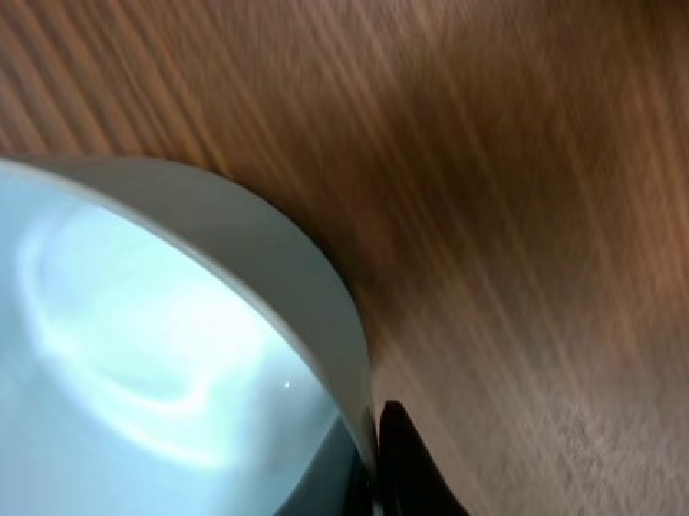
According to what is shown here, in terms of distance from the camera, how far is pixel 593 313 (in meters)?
0.106

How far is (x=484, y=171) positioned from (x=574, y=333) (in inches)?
1.84

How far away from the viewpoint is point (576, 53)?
0.085 meters

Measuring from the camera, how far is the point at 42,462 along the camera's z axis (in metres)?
0.132

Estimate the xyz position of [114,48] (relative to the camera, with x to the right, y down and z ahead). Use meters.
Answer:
(-0.049, -0.045, 0.103)

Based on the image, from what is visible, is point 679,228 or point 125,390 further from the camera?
point 125,390

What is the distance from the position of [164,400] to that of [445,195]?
10.1cm

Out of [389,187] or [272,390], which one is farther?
[272,390]

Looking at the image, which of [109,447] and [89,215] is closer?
[89,215]

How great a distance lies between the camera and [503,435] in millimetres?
126

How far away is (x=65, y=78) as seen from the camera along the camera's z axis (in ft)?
0.355

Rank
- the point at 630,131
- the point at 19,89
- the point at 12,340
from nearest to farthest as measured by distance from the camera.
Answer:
the point at 630,131
the point at 19,89
the point at 12,340

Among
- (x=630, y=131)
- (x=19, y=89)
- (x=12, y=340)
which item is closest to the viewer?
(x=630, y=131)

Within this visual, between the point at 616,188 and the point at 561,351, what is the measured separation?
1.67 inches

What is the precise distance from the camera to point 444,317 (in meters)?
0.115

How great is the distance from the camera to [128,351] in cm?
13.5

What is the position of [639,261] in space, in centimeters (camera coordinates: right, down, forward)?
(6.6, 0.1, 9.9)

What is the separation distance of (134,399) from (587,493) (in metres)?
0.136

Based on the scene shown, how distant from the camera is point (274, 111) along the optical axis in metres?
0.102

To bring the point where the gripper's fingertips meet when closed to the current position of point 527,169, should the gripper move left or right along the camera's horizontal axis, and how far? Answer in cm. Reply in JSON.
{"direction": "right", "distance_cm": 3.2}

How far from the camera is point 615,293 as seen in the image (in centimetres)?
10.3

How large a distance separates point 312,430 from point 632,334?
3.39 inches

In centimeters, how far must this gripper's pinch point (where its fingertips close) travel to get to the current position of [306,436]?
4.2

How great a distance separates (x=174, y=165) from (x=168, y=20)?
30 millimetres

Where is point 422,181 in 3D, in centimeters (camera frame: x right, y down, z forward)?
(1.7, -1.7, 10.1)

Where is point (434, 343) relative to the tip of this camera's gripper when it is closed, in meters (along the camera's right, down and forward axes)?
(0.017, -0.012, 0.023)

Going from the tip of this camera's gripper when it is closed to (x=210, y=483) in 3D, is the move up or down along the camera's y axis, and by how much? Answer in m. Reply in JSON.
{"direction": "down", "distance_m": 0.032}
